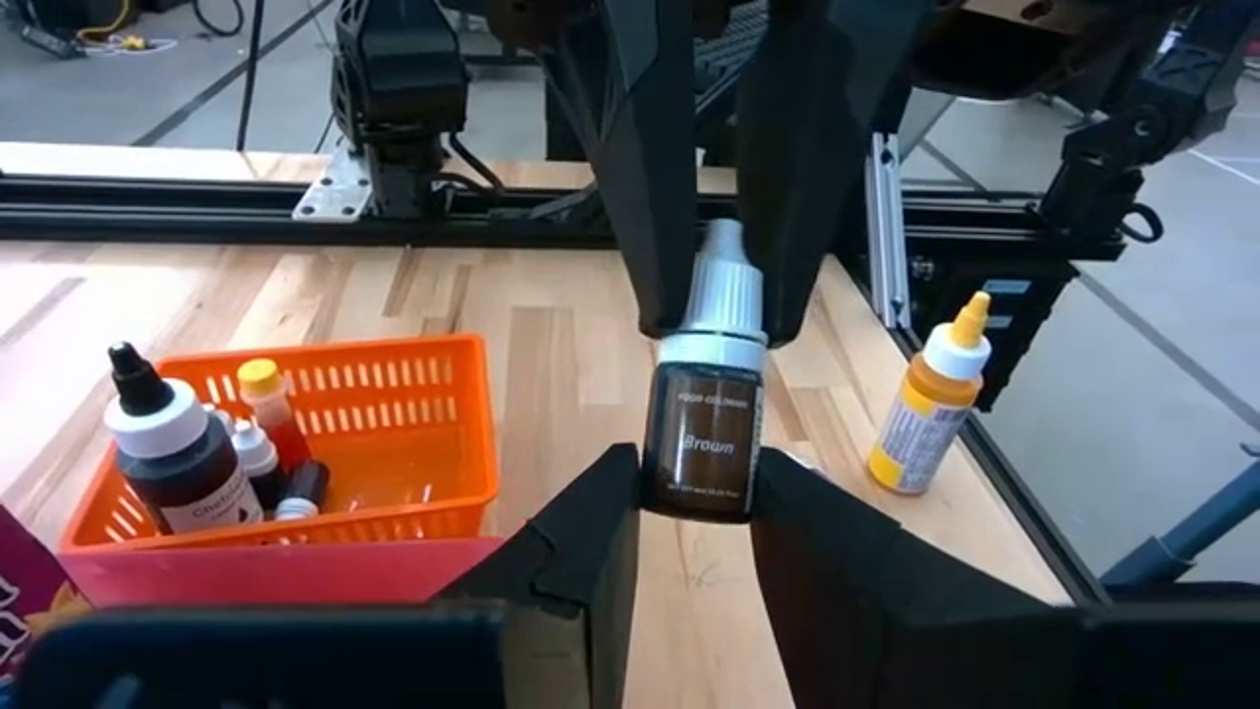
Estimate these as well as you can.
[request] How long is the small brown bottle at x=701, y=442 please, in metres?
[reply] close to 0.050 m
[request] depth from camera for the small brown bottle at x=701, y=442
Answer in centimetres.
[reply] 9.4 cm or so.
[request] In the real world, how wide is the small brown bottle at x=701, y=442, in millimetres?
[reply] About 16 mm.
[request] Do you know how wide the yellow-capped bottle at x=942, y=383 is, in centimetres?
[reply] 3.3 cm or so.
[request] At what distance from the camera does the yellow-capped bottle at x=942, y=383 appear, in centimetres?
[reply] Roughly 30.3 cm.
